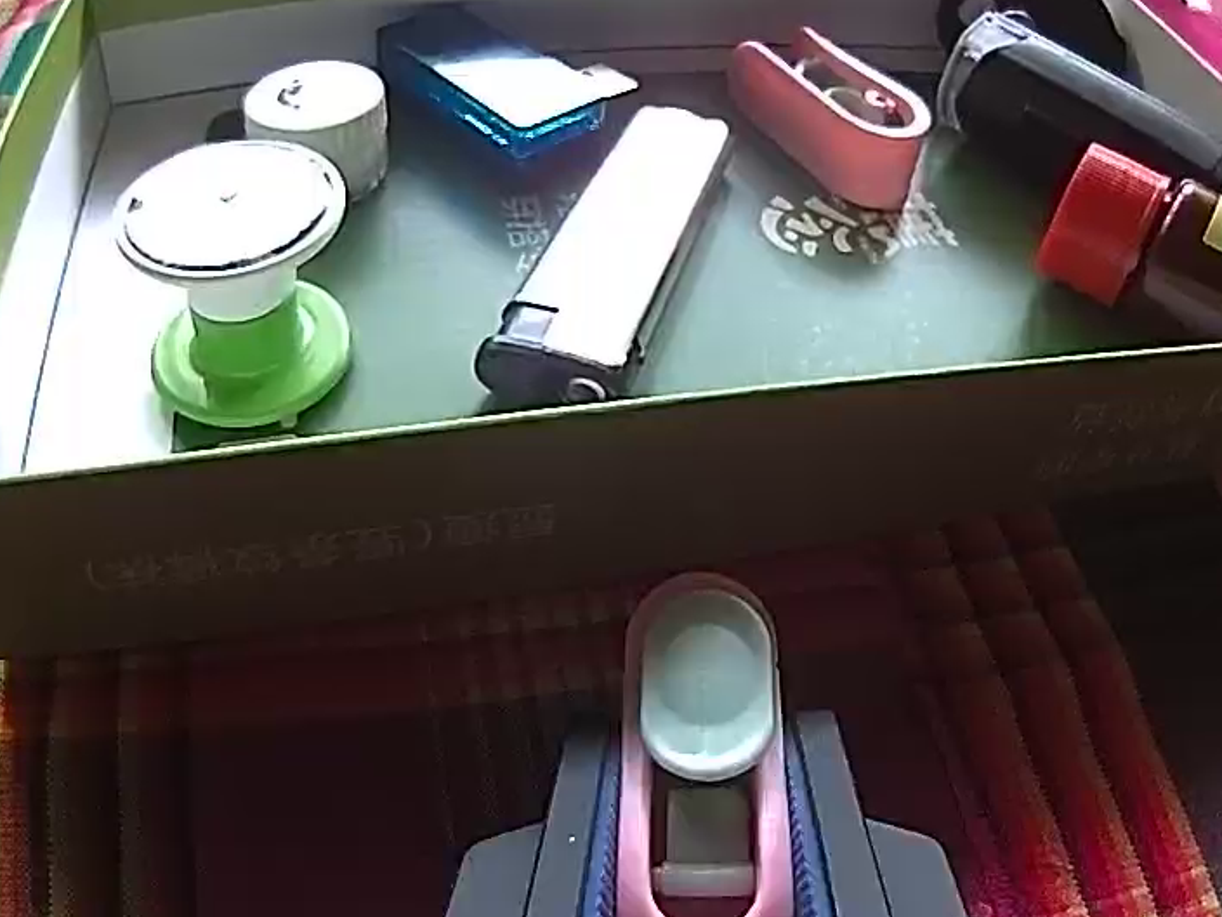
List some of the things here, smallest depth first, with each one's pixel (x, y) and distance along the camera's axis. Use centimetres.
- white round cap: [709, 700]; 11.4 cm
- white round cap: [231, 226]; 13.5 cm
- green and white plunger: [254, 344]; 15.1 cm
- white lighter: [587, 310]; 16.4 cm
- white round cap: [337, 110]; 18.0 cm
- blue plastic case: [446, 61]; 20.1 cm

